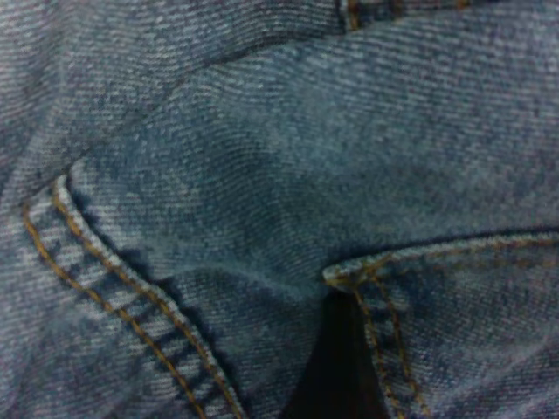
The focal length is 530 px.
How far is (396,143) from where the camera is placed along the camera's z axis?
0.10 meters

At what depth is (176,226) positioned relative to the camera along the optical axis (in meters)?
0.11

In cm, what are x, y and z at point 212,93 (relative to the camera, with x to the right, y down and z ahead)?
(-1.4, -2.4, 10.5)

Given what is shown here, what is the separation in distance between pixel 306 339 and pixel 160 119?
5.8cm

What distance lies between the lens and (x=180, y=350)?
12.0 centimetres

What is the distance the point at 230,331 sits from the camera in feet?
0.39

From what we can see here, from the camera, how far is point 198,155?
10.8 cm

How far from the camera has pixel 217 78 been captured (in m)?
0.10

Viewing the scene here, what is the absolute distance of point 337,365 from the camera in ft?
0.31

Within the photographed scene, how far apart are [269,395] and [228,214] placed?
44mm

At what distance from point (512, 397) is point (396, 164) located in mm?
60

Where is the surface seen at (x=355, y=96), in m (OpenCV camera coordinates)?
(0.013, -0.022, 0.098)

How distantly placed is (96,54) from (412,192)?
66 mm

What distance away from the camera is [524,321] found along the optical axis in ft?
0.36

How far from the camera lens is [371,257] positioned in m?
0.11

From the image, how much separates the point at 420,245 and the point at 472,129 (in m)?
0.03

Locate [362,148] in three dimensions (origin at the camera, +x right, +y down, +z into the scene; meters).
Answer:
(0.015, -0.013, 0.101)
